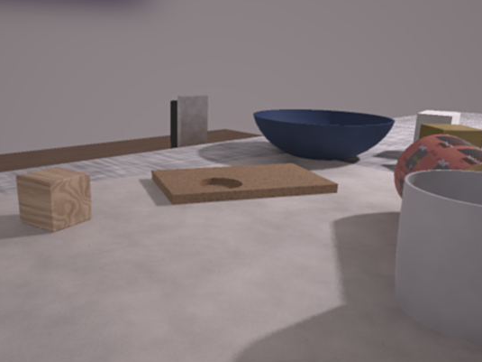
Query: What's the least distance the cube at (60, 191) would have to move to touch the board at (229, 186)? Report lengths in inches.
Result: 2.8
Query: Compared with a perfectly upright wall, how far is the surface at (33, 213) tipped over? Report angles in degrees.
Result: 0
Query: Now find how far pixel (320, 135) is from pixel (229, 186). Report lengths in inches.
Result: 6.0
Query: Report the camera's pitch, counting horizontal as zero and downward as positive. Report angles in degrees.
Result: 14
